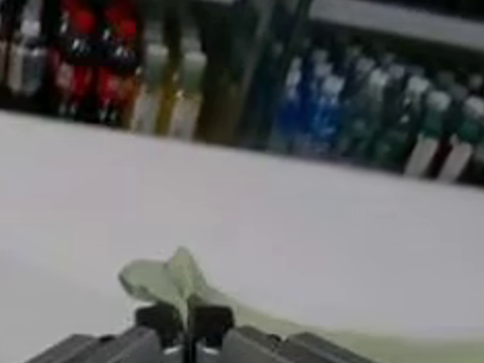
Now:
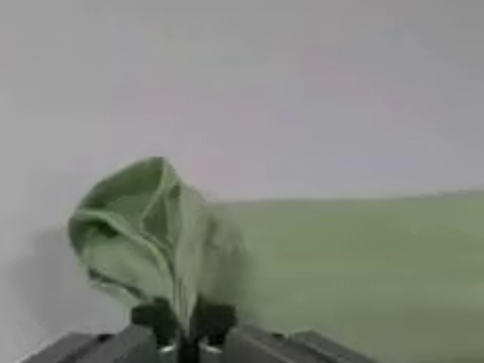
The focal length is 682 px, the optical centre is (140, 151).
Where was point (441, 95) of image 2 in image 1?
out of view
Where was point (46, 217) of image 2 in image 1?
out of view
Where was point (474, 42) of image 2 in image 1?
out of view
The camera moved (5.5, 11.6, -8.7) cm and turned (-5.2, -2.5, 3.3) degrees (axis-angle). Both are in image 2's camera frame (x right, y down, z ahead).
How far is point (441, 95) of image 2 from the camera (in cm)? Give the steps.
In image 1: out of view, so can't triangulate
Depth ≈ 40.1 cm
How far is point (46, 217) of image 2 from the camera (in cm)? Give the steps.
In image 1: out of view, so can't triangulate
Depth ≈ 27.0 cm
